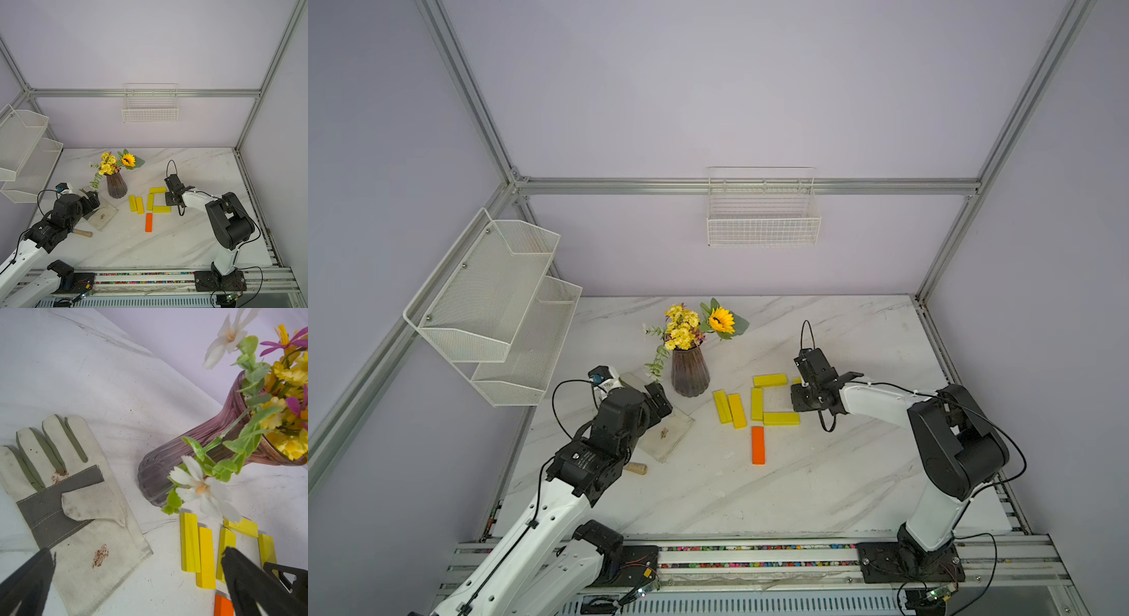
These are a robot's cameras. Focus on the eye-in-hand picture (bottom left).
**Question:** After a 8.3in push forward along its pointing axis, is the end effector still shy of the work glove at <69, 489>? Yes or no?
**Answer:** No

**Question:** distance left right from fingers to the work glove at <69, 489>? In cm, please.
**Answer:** left 10.8

